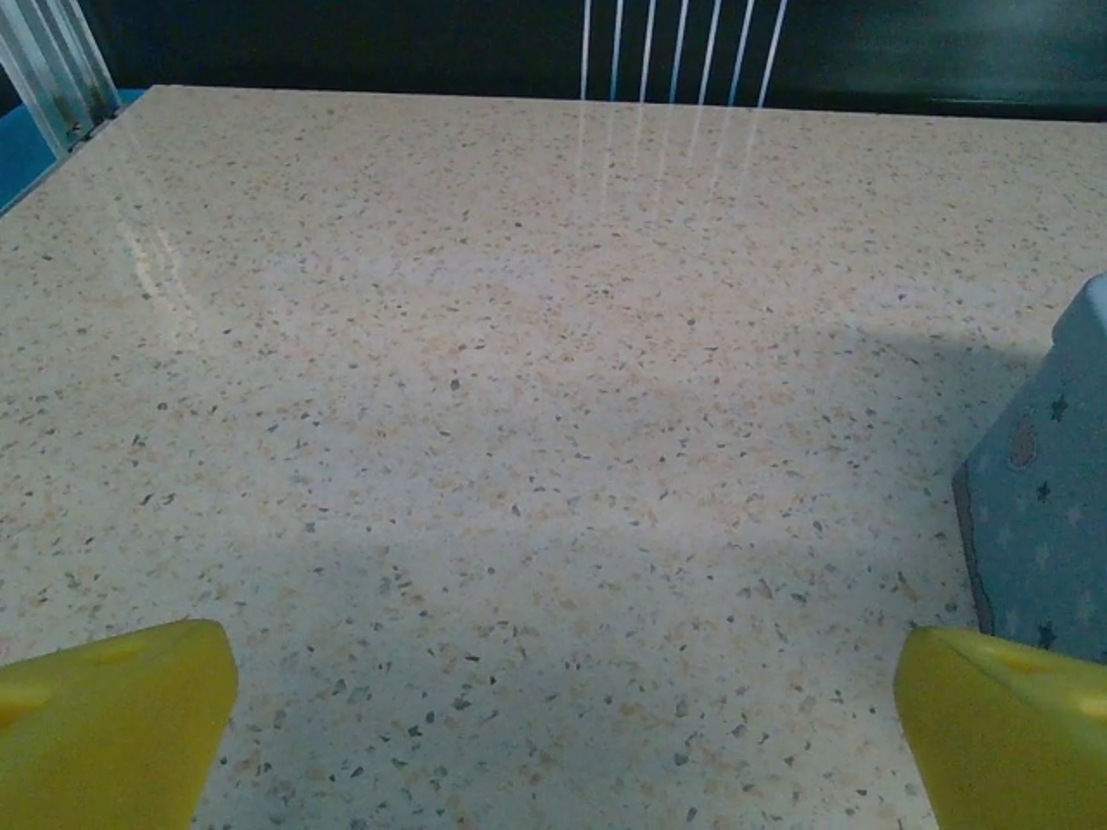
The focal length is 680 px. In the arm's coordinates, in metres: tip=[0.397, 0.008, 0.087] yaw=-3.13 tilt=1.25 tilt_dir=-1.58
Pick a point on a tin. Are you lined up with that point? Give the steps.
Tin: pixel (1047, 502)
Where the gripper would land if lowered vertically: (548, 813)
Error right in the picture ≈ 0.116 m
Error up in the picture ≈ 0.056 m
Picture right, in the arm's axes = (cos(yaw), sin(yaw)) = (cos(-3.13), sin(-3.13)) = (-1.000, -0.012)
Picture up, in the arm's axes = (-sin(yaw), cos(yaw)) = (0.012, -1.000)
Move = error right · picture right + error up · picture up = 0.116 · (-1.000, -0.012) + 0.056 · (0.012, -1.000) = (-0.115, -0.057) m
New position = tip + move = (0.397, 0.008) + (-0.115, -0.057) = (0.282, -0.049) m
Length of the move = √((-0.115)² + (-0.057)²) = 0.128 m
Lined up (within 0.02 m)? 0.128 ≥ 0.02, so no
